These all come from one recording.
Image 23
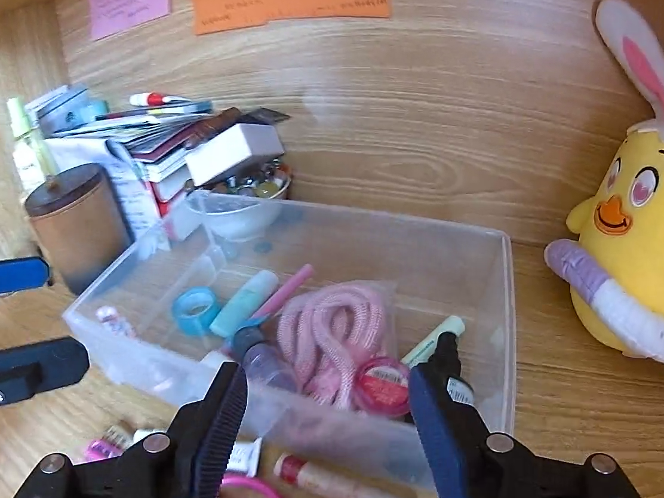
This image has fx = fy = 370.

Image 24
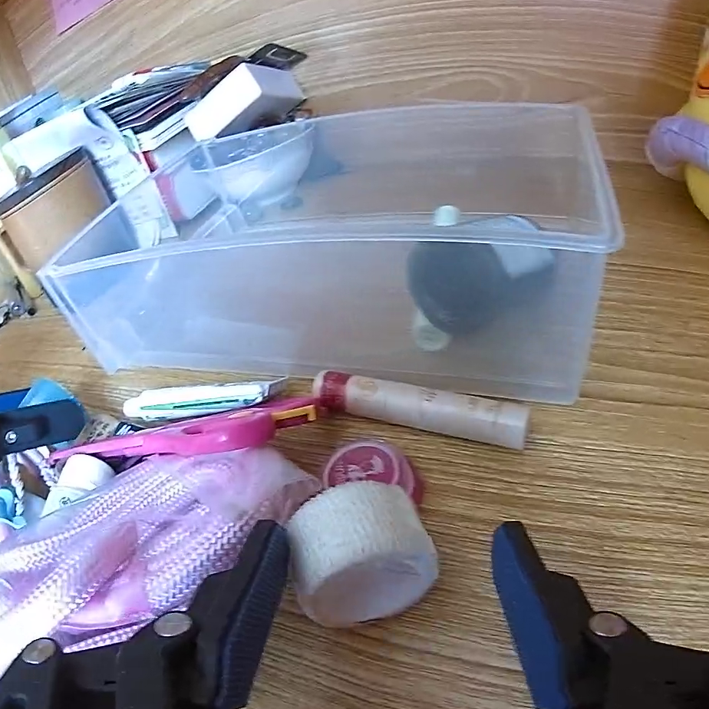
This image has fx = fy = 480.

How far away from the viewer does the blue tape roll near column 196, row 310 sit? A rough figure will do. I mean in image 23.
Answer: 281 mm
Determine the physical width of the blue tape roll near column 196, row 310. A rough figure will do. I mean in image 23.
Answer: 40 mm
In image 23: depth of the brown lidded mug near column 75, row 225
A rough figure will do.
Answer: 275 mm
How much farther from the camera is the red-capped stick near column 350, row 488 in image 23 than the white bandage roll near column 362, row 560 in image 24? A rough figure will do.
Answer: 65 mm
